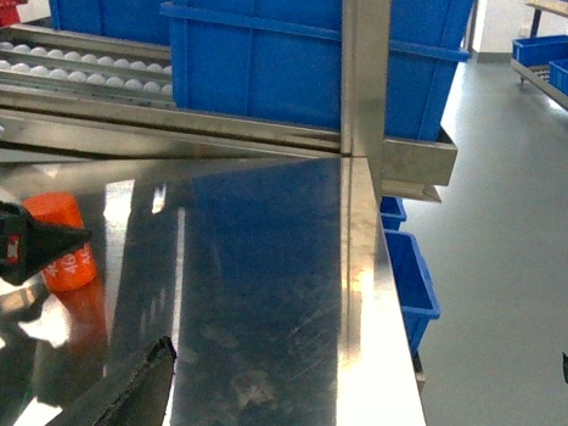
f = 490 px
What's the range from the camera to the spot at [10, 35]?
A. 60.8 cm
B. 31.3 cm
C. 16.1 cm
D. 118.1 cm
D. 118.1 cm
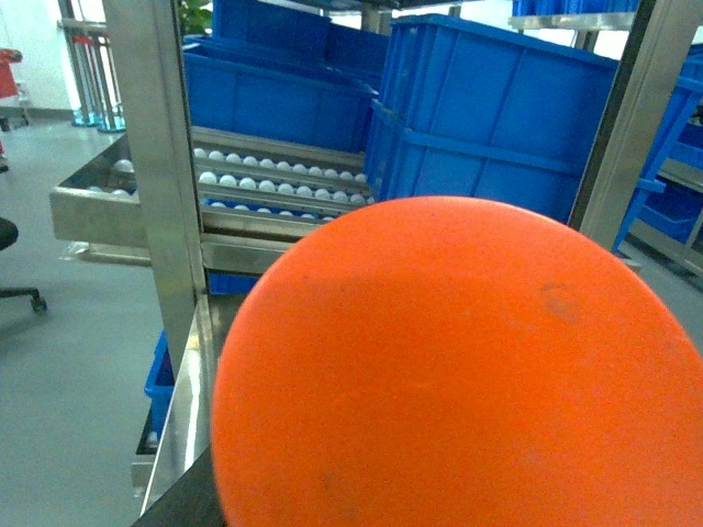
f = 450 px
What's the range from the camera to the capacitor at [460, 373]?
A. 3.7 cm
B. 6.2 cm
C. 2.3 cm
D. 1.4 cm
B. 6.2 cm
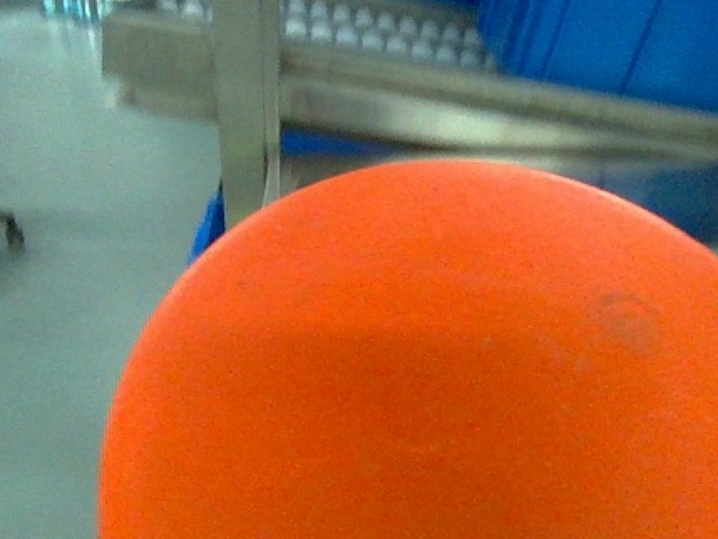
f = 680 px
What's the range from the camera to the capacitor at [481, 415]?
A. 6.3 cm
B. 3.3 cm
A. 6.3 cm
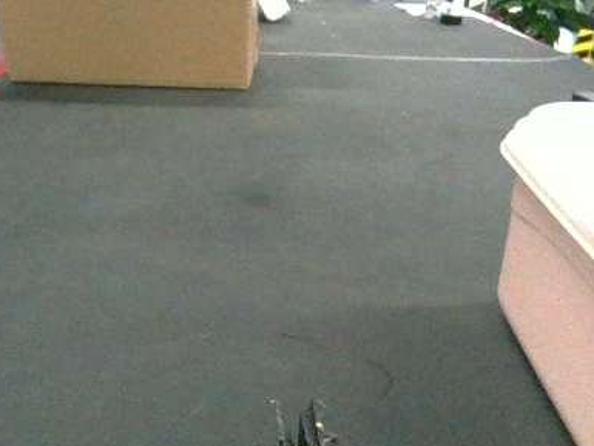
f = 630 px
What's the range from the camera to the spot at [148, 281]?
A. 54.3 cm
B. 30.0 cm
A. 54.3 cm
